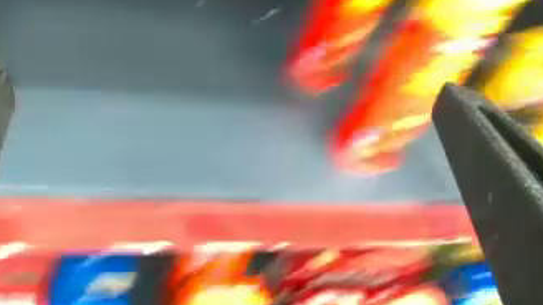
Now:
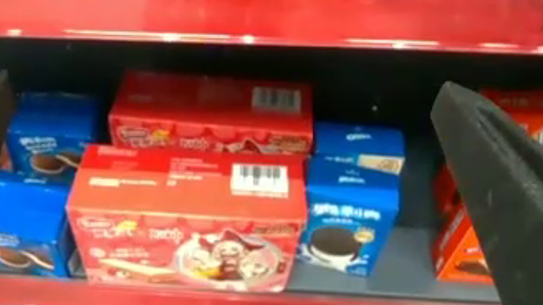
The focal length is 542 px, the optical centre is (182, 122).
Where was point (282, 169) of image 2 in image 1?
[28, 296]
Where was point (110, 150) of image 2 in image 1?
out of view
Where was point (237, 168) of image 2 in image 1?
out of view
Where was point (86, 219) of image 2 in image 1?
out of view
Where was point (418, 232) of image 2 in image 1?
out of view
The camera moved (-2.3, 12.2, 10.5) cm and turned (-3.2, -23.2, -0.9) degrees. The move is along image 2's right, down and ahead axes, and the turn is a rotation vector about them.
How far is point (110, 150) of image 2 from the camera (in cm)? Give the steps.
In image 1: out of view, so can't triangulate
Estimated depth ≈ 60.1 cm
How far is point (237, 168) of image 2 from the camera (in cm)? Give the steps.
In image 1: out of view, so can't triangulate
Estimated depth ≈ 57.7 cm
